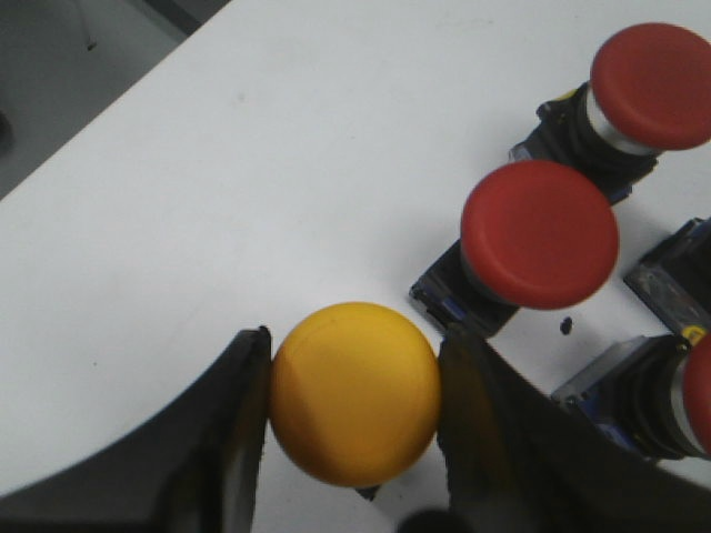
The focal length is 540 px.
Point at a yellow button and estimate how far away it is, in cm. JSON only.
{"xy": [353, 410], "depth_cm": 11.5}
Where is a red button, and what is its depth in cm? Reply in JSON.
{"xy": [539, 227], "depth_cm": 13.3}
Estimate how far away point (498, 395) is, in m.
0.091
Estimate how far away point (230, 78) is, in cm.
22.6
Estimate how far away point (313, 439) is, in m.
0.114
